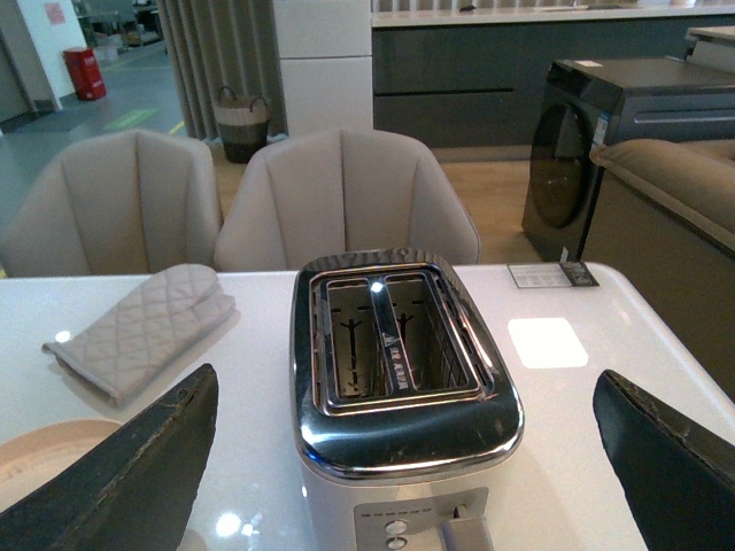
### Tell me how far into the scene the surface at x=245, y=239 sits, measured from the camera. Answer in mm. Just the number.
849

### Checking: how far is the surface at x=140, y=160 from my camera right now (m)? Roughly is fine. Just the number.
0.95

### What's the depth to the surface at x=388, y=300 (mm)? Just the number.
409

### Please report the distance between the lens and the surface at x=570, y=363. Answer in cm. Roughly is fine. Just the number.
60

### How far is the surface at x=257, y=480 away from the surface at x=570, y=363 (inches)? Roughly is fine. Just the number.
16

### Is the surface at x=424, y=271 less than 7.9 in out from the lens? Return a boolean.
false

